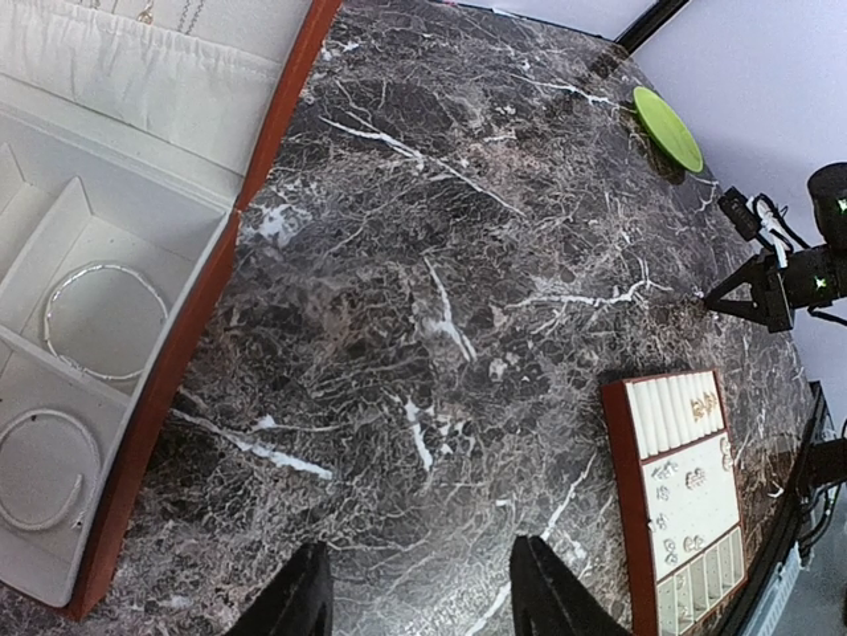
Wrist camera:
jaw tip to the box at (146, 113) distance: 19.4 centimeters
